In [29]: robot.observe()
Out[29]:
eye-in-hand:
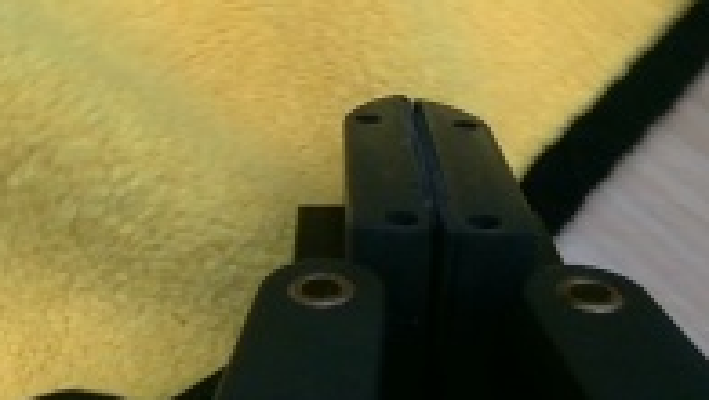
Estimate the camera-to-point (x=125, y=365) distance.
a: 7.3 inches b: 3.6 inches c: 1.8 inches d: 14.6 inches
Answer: b
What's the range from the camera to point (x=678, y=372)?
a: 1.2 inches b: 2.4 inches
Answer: b
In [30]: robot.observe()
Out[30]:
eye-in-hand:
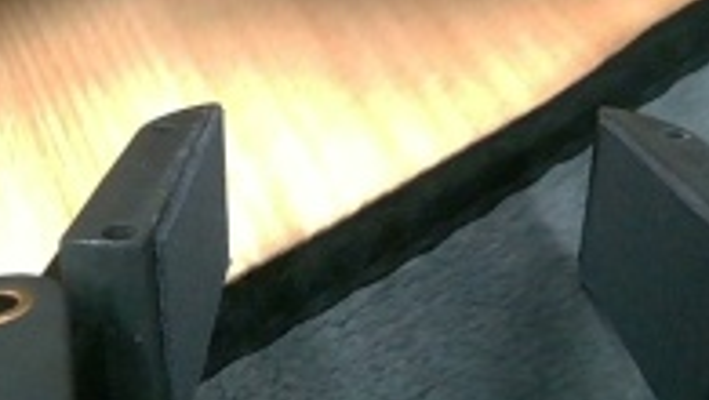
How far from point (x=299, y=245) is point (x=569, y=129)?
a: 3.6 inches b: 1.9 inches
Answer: b
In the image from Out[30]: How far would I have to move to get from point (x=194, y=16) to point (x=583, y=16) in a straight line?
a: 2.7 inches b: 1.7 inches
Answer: a
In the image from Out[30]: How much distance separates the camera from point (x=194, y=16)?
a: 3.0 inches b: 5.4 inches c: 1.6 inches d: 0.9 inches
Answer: b
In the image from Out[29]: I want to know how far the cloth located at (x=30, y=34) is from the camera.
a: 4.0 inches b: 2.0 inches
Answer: a
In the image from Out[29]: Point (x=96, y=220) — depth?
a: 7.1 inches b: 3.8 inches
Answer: b
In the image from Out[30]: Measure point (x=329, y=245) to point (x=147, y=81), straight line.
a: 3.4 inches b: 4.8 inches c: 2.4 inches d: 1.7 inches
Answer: d
